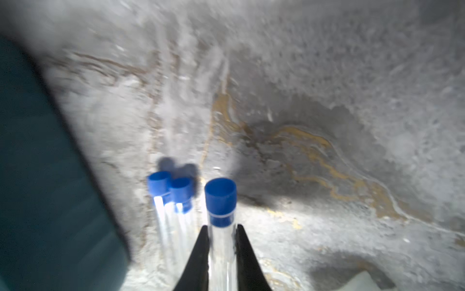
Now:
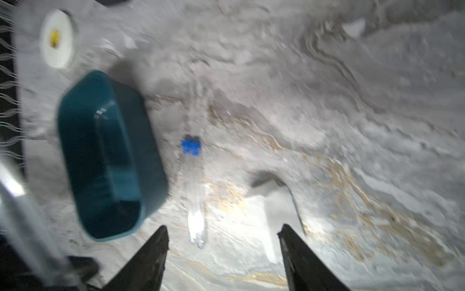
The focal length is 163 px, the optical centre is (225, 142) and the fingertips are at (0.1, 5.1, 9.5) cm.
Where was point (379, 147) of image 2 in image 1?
out of view
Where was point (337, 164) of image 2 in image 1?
out of view
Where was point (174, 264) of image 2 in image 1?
out of view
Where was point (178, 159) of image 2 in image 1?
[142, 205]
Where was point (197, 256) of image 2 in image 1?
out of view
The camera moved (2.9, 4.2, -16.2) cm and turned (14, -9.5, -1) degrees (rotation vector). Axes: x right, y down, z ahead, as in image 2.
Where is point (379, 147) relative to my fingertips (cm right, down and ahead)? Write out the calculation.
Match in image 1: out of view, so can't triangulate
Depth by eye: about 18.3 cm
Right of the camera = (x - centre x) * depth / focal length = (379 - 225) * 18.3 / 163 = 17.3 cm
Down from the camera = (y - centre y) * depth / focal length = (147 - 142) * 18.3 / 163 = 0.6 cm
From the fingertips = (right, down, depth) - fingertips = (17.3, 0.6, 18.3) - (0.1, 5.1, 9.5) = (17.2, -4.5, 8.8) cm
Between the fingers? no
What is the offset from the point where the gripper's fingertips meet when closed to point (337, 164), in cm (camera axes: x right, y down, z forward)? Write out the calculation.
Match in image 1: out of view, so can't triangulate
Depth by eye: about 19.8 cm
Right of the camera: about 13.7 cm
Down from the camera: about 2.4 cm
From the fingertips = (right, down, depth) - fingertips = (13.7, 2.4, 19.8) - (0.1, 5.1, 9.5) = (13.6, -2.7, 10.3) cm
Between the fingers? no
